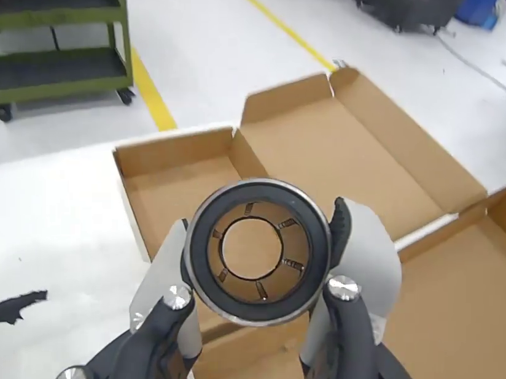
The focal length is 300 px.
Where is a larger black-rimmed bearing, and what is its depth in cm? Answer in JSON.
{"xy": [277, 295], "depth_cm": 10.6}
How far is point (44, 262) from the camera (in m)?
0.405
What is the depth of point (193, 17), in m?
2.167
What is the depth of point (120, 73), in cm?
142.1
